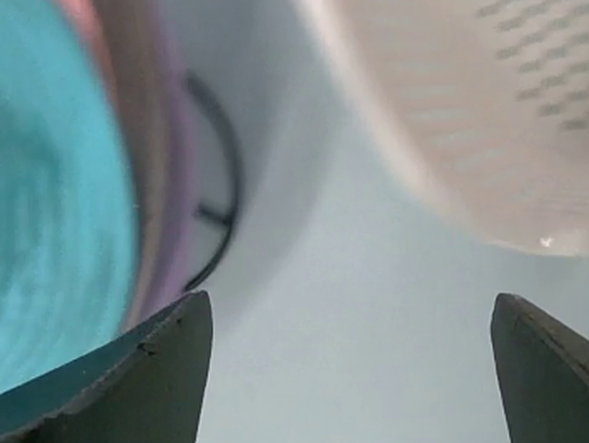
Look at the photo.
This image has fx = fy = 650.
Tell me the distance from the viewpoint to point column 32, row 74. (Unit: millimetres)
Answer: 242 millimetres.
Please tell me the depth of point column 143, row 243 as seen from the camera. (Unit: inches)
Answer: 10.3 inches.
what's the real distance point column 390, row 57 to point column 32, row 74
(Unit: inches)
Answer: 5.4 inches.
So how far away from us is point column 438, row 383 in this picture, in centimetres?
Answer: 33.0 centimetres.
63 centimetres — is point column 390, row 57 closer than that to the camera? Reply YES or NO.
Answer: YES.
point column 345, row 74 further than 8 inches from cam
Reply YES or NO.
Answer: YES.
